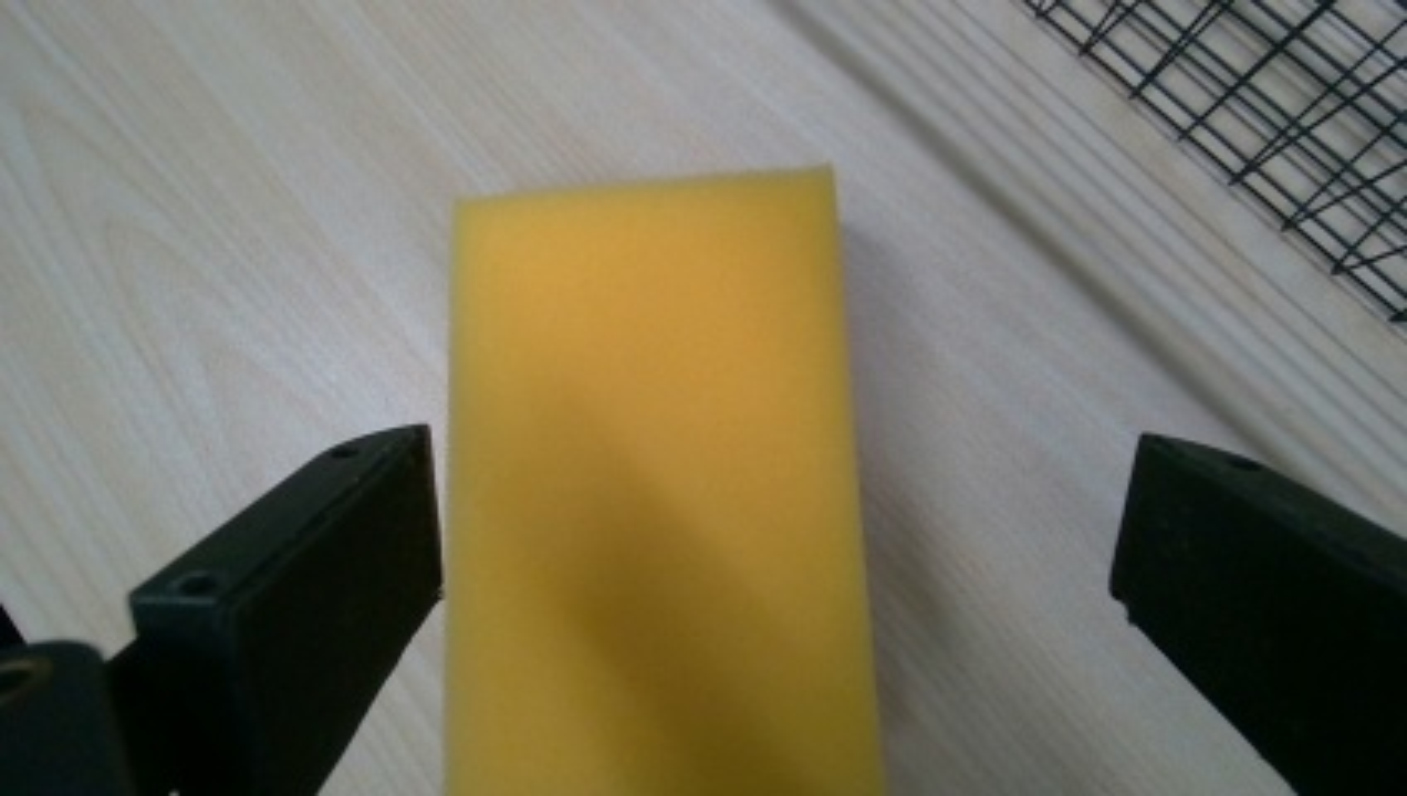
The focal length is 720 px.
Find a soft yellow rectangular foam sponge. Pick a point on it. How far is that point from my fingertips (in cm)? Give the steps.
Where the fingertips would meet: at (759, 439), depth ≈ 11.2 cm
Soft yellow rectangular foam sponge: at (662, 671), depth ≈ 11.1 cm
Forward = object depth − fingertip depth = 11.1 − 11.2 = -0.1 cm
Right of the fingertips ≈ -1.5 cm
Down from the fingertips ≈ 3.6 cm
Total distance = √(forward² + right² + down²) = √((-0.1)² + (-1.5)² + 3.6²) = 3.9 cm
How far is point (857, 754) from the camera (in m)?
0.107
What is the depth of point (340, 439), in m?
0.157
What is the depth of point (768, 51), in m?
0.161
